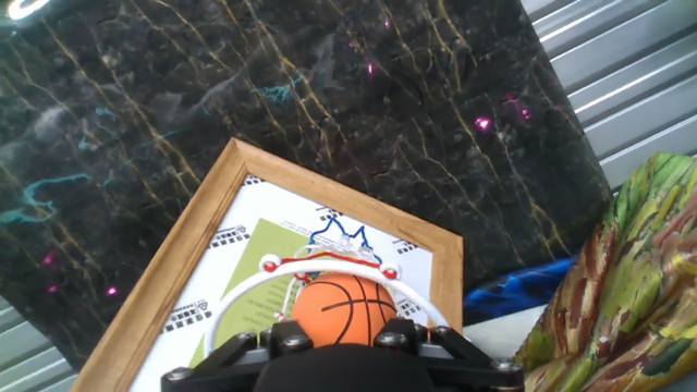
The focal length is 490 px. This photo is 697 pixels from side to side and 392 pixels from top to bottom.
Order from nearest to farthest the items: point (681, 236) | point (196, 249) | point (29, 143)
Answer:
1. point (196, 249)
2. point (681, 236)
3. point (29, 143)

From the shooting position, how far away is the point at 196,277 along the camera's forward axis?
0.39 metres

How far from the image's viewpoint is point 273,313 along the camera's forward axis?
1.132 feet

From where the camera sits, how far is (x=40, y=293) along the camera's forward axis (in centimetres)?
52.9

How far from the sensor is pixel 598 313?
18.90 inches

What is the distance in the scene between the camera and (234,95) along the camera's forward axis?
0.48 m

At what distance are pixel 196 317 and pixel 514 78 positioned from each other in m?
0.36

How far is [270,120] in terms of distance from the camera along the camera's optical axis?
0.49 m

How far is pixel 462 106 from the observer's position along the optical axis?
0.48m

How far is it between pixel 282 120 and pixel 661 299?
38.8 cm

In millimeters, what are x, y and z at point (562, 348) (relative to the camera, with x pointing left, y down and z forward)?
(-221, 166, 520)

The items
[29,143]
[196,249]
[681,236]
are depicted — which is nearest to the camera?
[196,249]

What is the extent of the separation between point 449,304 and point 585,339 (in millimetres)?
147

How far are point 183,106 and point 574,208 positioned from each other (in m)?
0.41

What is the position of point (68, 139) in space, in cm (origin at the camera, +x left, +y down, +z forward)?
(28.0, -5.1, 48.9)

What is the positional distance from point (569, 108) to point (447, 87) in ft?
0.40

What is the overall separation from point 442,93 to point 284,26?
0.539ft

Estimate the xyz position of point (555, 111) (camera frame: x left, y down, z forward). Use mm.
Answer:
(-202, -79, 488)

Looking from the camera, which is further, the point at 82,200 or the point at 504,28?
the point at 82,200

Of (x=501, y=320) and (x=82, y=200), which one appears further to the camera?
(x=501, y=320)

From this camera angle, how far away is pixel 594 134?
497mm

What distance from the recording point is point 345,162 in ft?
1.64

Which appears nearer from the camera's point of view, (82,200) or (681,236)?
(681,236)
